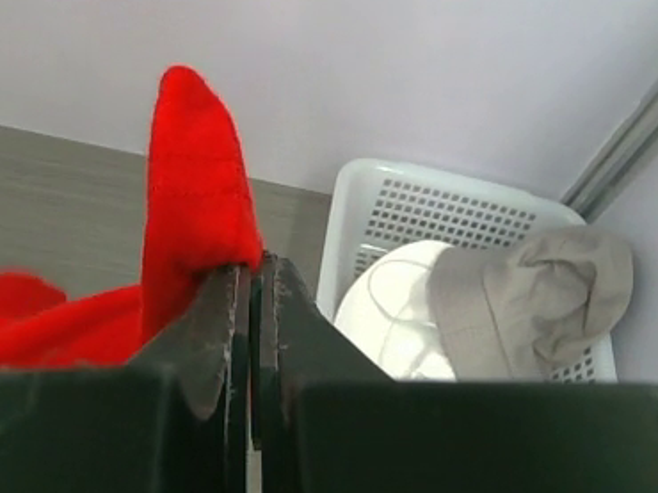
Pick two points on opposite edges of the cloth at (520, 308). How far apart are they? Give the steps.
Physical span ≈ 17.6 cm
Opposite edges: (435, 324), (631, 289)
Span in the image = √((631 - 435)² + (324 - 289)²) = 199 px
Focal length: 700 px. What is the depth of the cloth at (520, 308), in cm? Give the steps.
Distance from the camera = focal length × physical span / span in the image = 700 × 17.6 / 199 = 61.9 cm
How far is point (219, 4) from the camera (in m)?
0.628
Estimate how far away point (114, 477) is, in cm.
3.3
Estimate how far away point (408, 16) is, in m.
0.610
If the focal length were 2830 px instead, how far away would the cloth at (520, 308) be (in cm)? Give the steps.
Distance from the camera = focal length × physical span / span in the image = 2830 × 17.6 / 199 = 250.3 cm
